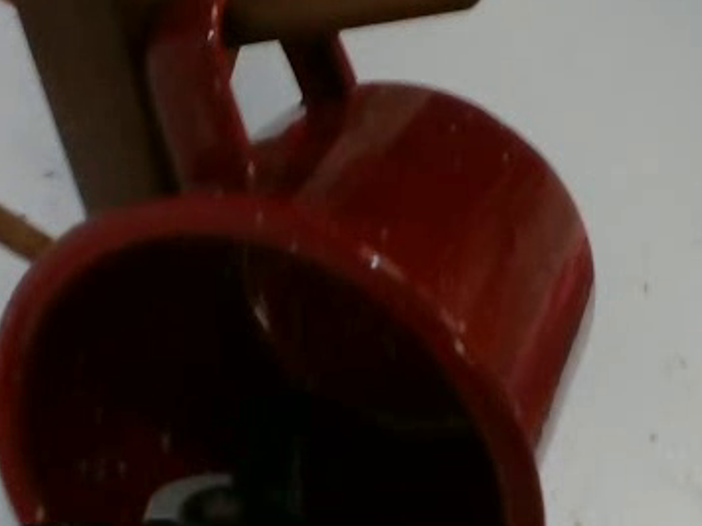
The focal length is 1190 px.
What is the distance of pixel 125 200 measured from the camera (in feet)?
0.796

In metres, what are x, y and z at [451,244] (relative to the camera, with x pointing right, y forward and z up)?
(0.017, 0.198, 0.003)

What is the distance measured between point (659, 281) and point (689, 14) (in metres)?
0.149

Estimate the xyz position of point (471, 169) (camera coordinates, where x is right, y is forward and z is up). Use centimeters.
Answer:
(2.3, 22.2, 1.8)

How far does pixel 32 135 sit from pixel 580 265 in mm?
357

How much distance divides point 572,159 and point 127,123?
338 mm

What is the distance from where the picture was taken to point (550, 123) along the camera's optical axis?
53.6cm

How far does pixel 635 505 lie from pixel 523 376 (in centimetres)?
27.4

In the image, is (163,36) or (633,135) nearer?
(163,36)

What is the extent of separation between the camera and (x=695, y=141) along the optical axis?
53.0cm

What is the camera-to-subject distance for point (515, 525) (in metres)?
0.195

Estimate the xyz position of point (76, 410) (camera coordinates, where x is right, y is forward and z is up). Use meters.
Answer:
(-0.054, 0.236, -0.029)

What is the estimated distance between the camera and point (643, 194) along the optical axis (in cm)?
51.6

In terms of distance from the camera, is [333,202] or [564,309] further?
[564,309]

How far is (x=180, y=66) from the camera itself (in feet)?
0.661

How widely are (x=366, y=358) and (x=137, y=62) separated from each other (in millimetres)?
95

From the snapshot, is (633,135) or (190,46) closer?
(190,46)

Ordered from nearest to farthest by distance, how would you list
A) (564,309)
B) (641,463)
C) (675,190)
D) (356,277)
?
(356,277)
(564,309)
(641,463)
(675,190)

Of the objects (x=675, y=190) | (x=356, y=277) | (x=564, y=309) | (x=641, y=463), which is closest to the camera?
(x=356, y=277)

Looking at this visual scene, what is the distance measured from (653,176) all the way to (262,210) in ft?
1.206

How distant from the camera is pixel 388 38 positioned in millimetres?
563

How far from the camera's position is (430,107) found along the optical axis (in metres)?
0.239

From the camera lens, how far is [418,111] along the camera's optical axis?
236mm
